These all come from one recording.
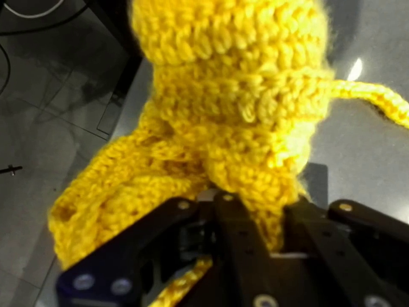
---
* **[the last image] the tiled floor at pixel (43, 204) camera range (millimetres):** 1112
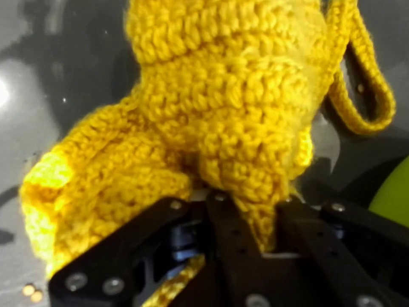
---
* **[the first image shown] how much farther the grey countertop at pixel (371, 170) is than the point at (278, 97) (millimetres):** 63
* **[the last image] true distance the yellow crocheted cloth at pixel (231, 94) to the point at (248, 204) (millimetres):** 43
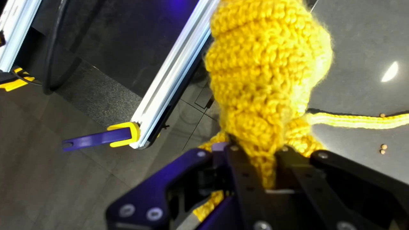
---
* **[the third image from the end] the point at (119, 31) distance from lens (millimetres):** 676
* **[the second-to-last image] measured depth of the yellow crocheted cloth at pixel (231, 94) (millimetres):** 118
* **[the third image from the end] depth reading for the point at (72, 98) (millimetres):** 1086
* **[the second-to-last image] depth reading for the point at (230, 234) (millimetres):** 97
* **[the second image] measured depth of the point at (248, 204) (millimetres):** 123
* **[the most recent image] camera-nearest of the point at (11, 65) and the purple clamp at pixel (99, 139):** purple clamp at pixel (99, 139)
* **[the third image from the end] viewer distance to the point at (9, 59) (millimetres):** 1078
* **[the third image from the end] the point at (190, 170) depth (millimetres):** 142
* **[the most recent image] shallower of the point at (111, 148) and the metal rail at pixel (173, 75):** metal rail at pixel (173, 75)
